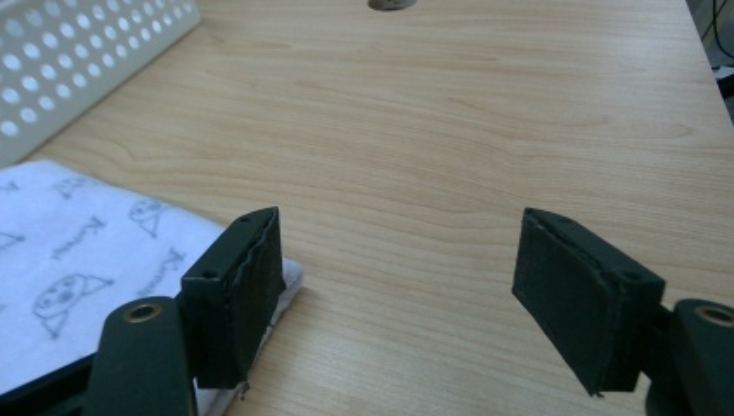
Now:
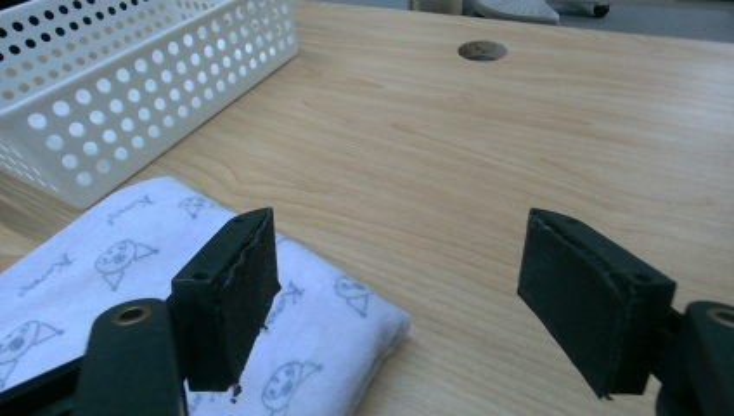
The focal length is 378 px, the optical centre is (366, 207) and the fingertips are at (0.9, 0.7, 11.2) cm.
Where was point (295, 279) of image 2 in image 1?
[176, 245]
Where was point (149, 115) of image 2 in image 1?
[20, 98]
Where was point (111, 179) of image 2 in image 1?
out of view
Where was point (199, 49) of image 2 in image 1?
[71, 17]
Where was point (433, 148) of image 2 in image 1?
[340, 100]
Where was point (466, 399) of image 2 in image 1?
[366, 342]
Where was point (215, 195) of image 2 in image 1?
[106, 175]
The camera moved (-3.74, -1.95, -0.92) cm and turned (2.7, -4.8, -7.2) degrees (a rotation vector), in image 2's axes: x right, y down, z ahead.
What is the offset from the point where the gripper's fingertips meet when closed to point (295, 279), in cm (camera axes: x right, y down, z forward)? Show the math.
In image 1: (176, 245)
Lens distortion: small
Corrected for the turn = (176, 245) rotated by (-2.7, 4.8, 7.2) degrees = (209, 240)
Disparity in x = 209 - 295 = -86 px
Pixels from centre = 209 - 366 = -157 px
Depth = (focal length * move right - pixels from centre * move ahead) / disparity = (378 * (-3.74) - (-157) * (-0.92)) / (-86) = (-1413.72 - 144.44) / (-86) = -1558.16 / (-86) = 18.1 cm
Right of the camera = (x - centre x) * depth / focal length = (295 - 366) * 18.1 / 378 = -3.4 cm
Down from the camera = (y - centre y) * depth / focal length = (279 - 207) * 18.1 / 378 = 3.4 cm
From the fingertips = (right, down, depth) - fingertips = (-3.4, 3.4, 18.1) - (0.9, 0.7, 11.2) = (-4.3, 2.7, 6.9) cm
Would closing now pinch that exact spot? no
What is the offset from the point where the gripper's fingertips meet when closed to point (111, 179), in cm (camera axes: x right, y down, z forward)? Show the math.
In image 1: out of view, so can't triangulate
Estimated depth: about 27.3 cm
Right of the camera: about -18.6 cm
Down from the camera: about -2.1 cm
From the fingertips = (right, down, depth) - fingertips = (-18.6, -2.1, 27.3) - (0.9, 0.7, 11.2) = (-19.5, -2.8, 16.1) cm
Would closing now pinch that exact spot? no
